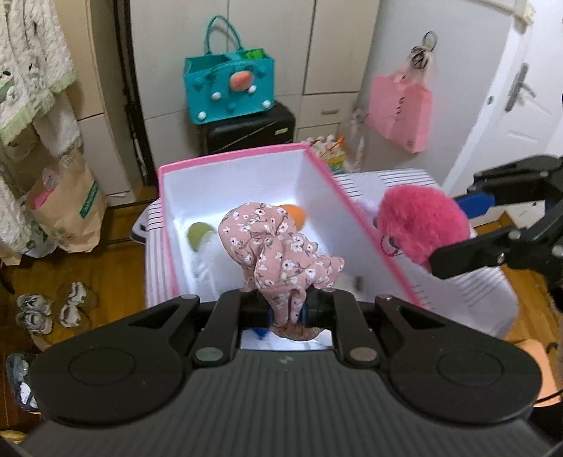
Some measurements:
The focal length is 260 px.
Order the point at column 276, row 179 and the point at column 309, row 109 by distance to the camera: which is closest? the point at column 276, row 179
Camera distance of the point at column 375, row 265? around 262 millimeters
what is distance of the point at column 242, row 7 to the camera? around 687 millimeters
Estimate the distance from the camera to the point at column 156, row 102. around 815 millimeters
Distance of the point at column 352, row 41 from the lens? around 955 millimeters
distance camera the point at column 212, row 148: around 832 millimeters
